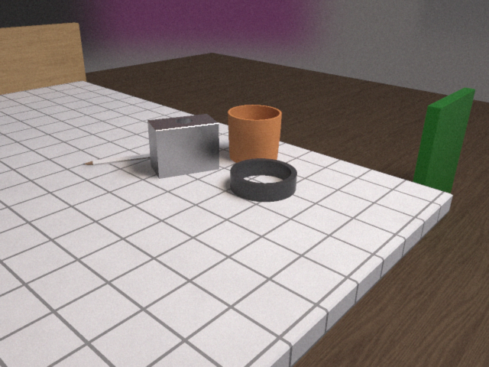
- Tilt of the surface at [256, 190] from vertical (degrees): 0
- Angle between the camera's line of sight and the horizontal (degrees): 26
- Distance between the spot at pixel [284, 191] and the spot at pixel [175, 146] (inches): 6.6
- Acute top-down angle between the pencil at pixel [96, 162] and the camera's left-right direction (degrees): 23
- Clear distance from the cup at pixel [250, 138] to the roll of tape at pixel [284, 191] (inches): 1.0
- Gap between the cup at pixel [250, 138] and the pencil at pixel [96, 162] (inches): 4.5
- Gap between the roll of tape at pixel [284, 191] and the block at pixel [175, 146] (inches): 1.6
